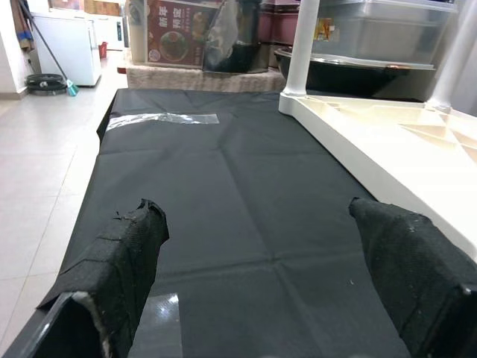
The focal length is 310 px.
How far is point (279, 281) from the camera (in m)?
0.214
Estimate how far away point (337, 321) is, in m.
0.188
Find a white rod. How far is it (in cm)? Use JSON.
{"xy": [295, 89], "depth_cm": 61.6}
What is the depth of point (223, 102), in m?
0.623
